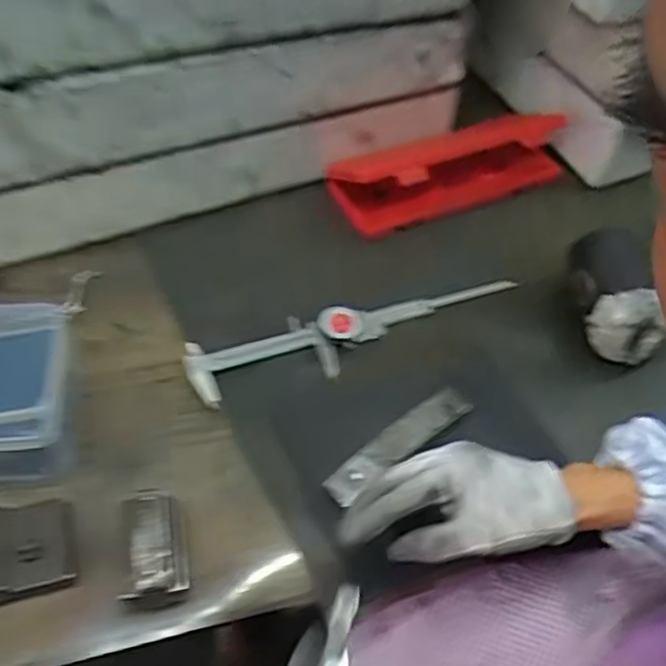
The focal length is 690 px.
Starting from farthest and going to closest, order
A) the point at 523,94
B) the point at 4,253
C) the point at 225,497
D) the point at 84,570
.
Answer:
the point at 523,94 → the point at 4,253 → the point at 225,497 → the point at 84,570

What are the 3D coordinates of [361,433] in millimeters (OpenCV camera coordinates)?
(25, 88, 605)

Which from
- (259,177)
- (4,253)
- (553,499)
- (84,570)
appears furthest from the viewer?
(259,177)

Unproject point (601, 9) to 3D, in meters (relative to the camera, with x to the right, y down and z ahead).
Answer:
(0.265, -0.320, 0.681)

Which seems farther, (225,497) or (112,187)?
(112,187)

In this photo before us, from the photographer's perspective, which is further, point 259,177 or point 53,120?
point 259,177

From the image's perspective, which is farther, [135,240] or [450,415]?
[135,240]

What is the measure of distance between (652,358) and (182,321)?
0.45 meters

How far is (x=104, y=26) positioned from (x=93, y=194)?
165mm

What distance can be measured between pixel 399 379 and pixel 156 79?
0.34 metres

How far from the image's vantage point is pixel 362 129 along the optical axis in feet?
2.50

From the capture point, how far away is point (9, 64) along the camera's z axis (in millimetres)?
557

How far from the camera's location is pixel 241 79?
0.65 meters

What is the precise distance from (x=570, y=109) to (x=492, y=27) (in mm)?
124

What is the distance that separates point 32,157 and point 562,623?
0.58 metres

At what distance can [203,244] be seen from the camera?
0.74 metres

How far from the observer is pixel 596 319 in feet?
2.05

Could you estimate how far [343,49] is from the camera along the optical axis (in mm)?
666

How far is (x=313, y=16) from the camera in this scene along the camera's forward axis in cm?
62.9

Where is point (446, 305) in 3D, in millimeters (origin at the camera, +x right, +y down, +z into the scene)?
(113, -27, 686)

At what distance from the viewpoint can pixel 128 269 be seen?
2.291ft

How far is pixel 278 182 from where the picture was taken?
0.77 meters

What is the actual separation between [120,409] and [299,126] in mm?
341
